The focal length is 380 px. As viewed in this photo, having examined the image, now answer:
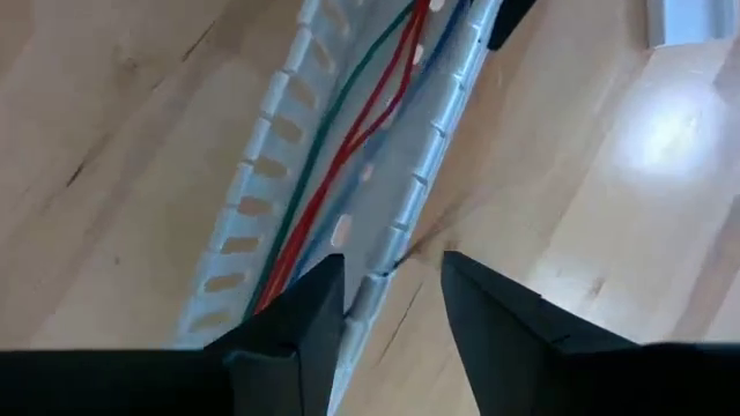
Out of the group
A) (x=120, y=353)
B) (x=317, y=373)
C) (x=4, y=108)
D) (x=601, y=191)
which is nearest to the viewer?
(x=120, y=353)

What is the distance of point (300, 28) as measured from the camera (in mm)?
141

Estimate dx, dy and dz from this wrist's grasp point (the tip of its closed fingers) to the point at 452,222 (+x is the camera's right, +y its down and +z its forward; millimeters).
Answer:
(28, -11, 63)

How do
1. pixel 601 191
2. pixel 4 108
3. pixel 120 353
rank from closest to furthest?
1. pixel 120 353
2. pixel 4 108
3. pixel 601 191

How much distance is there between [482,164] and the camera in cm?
17.2

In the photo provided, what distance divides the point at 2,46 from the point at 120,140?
4.2 centimetres

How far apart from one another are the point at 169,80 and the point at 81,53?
0.090ft

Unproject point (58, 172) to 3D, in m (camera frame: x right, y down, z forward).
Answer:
(-0.107, -0.011, 0.126)

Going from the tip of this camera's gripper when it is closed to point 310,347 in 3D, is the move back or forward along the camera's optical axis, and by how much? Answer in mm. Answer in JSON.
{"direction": "back", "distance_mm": 45}

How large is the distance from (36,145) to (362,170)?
0.113 m

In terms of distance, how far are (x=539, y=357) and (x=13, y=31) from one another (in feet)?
0.569

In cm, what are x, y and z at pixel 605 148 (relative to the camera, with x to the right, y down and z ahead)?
(12.0, -2.9, 18.9)

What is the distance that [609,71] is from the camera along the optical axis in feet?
0.604

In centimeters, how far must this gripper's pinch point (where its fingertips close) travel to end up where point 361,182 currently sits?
5.5

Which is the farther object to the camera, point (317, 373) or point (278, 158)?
point (278, 158)

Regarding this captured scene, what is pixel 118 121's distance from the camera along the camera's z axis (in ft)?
0.426

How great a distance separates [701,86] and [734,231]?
0.092 meters

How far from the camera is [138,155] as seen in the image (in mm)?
133

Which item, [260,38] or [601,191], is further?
[601,191]

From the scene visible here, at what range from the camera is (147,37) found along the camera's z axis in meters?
0.130

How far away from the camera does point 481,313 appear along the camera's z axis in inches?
3.04

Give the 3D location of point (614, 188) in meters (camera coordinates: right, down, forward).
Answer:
(0.128, -0.009, 0.194)

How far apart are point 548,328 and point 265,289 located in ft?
0.381

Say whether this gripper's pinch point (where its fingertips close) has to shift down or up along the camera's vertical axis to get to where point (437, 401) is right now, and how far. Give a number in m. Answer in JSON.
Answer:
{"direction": "down", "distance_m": 0.080}

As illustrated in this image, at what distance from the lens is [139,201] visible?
135mm

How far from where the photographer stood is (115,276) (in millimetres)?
136

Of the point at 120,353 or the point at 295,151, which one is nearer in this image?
the point at 120,353
